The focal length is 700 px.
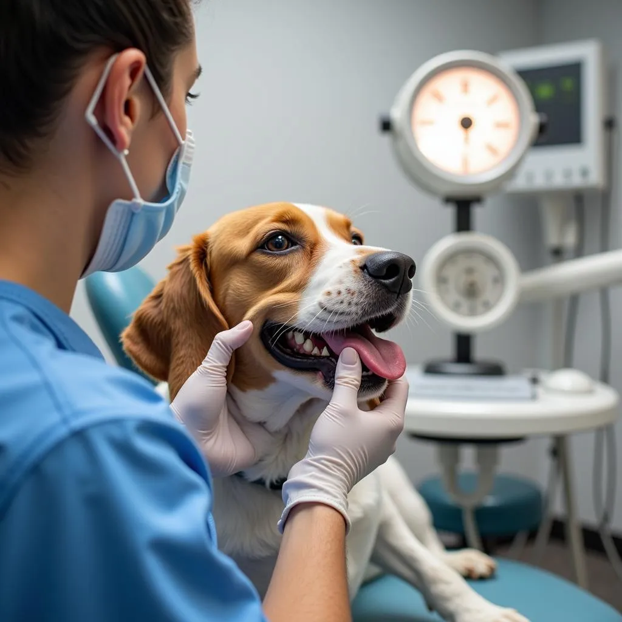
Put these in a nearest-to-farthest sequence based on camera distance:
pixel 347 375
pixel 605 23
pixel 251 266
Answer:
pixel 347 375 → pixel 251 266 → pixel 605 23

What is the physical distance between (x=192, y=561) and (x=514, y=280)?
131 centimetres

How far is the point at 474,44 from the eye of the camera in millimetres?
2443

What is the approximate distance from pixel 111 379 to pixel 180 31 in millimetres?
334

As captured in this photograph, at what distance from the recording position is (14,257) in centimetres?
56

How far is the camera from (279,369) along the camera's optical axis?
0.86m

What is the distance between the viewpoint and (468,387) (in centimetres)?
156

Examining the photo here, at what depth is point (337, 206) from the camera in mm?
2096

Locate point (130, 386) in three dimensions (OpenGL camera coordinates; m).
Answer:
(-0.14, -0.06, -0.53)

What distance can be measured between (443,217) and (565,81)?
561 mm

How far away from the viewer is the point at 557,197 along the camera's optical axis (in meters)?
2.26

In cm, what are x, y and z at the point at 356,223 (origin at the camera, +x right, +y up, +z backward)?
(14, 26, -211)

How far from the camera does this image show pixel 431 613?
1030mm

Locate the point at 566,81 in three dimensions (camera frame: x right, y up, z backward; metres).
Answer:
(0.80, 0.72, -2.17)

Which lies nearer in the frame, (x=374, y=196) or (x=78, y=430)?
(x=78, y=430)

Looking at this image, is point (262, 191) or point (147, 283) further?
point (262, 191)

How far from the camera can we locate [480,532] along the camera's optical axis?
201cm

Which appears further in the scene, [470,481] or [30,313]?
[470,481]

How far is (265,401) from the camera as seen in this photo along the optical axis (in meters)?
0.90

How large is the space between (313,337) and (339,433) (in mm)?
162

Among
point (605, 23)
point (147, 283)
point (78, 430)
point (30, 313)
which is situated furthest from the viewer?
point (605, 23)

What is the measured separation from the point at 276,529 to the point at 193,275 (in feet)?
1.12

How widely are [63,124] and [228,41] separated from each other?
1.38 m
